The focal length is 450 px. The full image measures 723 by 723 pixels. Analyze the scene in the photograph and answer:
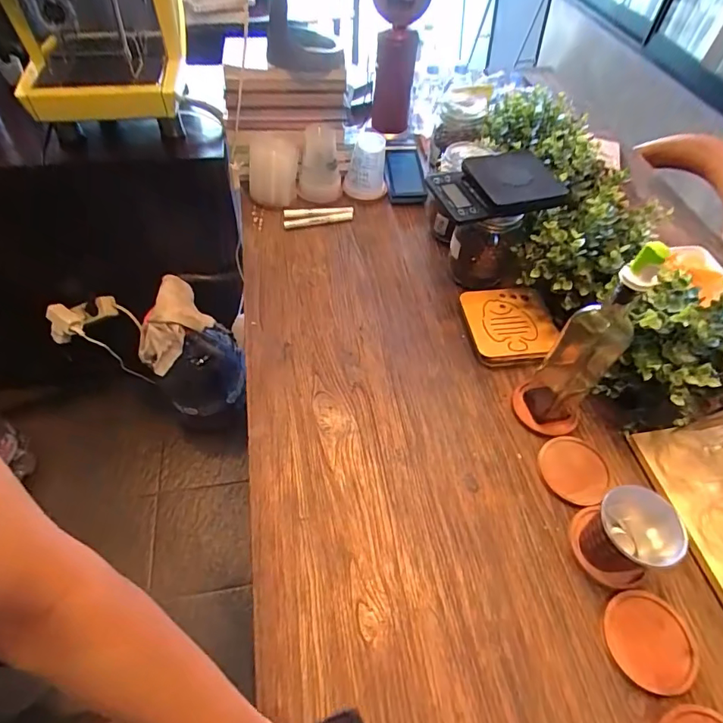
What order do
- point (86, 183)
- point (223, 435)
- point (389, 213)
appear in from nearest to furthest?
point (389, 213) → point (86, 183) → point (223, 435)

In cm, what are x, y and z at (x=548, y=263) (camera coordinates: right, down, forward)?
(28.8, -15.1, 69.8)

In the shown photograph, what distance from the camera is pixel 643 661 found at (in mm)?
498

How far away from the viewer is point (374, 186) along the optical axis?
39.99 inches

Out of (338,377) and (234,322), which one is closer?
(338,377)

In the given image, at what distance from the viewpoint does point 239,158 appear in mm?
947

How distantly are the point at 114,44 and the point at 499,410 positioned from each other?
3.234 feet

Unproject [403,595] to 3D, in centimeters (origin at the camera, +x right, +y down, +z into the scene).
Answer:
(5.0, 27.5, 53.3)

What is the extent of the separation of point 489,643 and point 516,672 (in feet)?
0.121

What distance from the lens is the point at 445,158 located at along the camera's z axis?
795 mm

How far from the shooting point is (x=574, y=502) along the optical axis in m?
0.600

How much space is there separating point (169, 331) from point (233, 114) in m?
0.557

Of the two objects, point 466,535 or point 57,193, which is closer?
point 466,535

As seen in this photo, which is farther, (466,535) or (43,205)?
(43,205)

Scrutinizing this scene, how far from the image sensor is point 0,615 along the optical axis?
0.886ft

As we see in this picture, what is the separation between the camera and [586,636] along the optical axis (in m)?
0.514

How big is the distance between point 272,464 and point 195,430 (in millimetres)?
953

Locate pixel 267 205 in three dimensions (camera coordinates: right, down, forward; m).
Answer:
(-0.202, -0.337, 0.975)

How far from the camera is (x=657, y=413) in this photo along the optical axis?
2.004 feet

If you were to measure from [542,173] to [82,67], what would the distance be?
0.964 m

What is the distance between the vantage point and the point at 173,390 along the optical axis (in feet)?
4.159

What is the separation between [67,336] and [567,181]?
4.275 ft

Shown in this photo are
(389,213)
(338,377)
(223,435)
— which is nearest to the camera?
(338,377)
